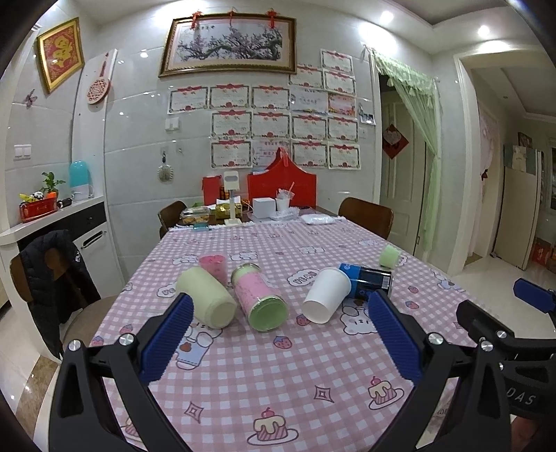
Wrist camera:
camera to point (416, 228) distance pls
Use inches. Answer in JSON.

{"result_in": 83.0}

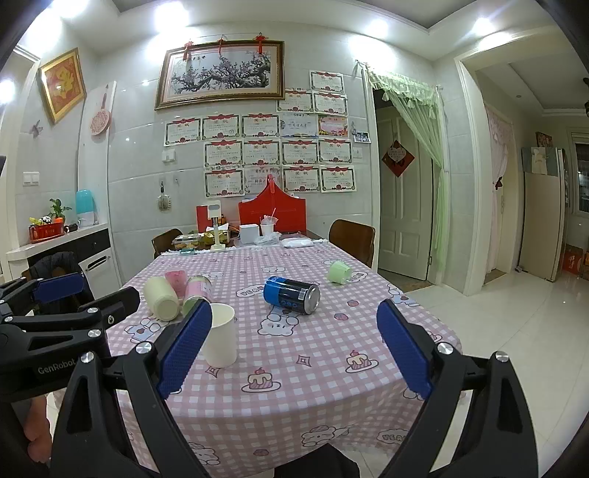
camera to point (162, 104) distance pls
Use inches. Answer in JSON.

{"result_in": 49.0}

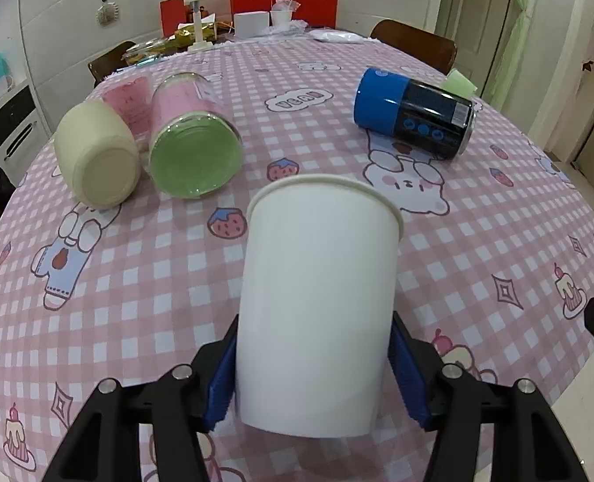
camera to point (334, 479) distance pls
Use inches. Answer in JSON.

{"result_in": 3.4}

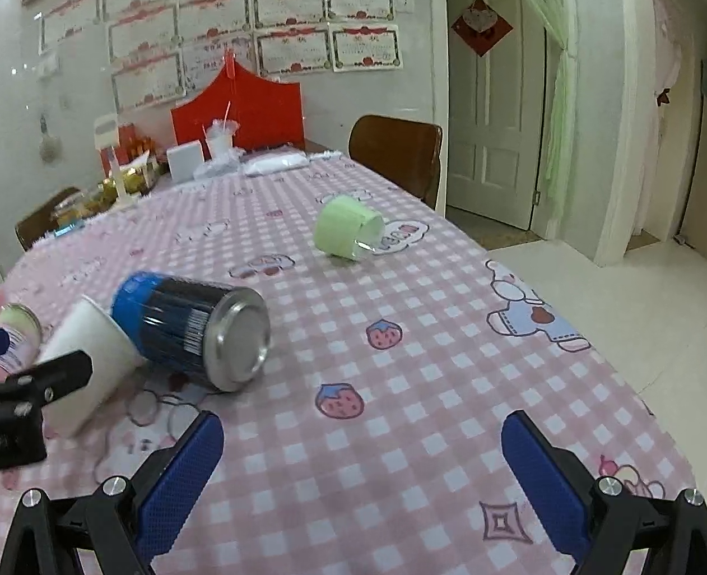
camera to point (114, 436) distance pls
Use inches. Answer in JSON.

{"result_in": 7.0}

